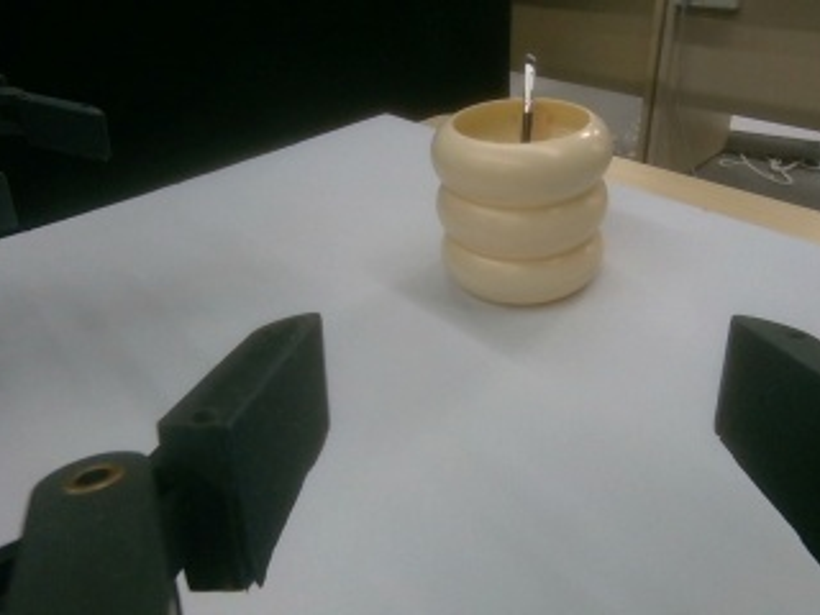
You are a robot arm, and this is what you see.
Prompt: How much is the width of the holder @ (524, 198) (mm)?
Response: 98 millimeters

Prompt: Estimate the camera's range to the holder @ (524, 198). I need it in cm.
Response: 29.2 centimeters

